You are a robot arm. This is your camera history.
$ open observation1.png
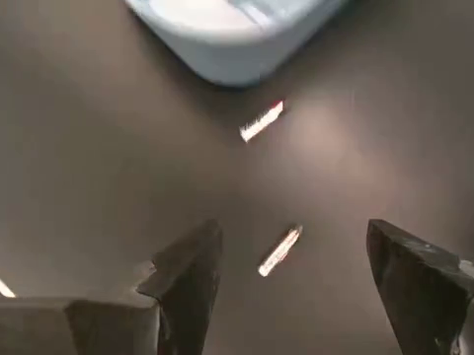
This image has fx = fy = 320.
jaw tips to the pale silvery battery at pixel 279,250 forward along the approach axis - 0.12 m.
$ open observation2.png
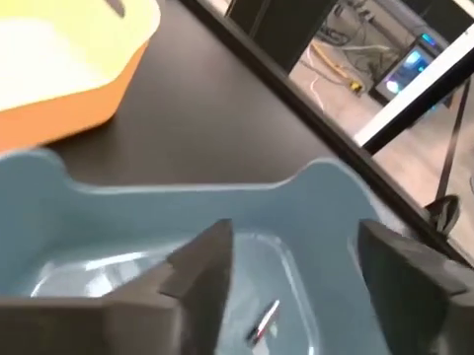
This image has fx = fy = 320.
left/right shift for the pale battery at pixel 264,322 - Left by 0.01 m.
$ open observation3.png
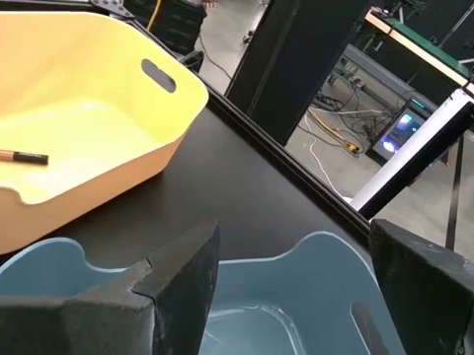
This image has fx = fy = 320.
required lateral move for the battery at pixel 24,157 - Left.
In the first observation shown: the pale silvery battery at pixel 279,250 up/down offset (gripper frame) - Down by 0.09 m.
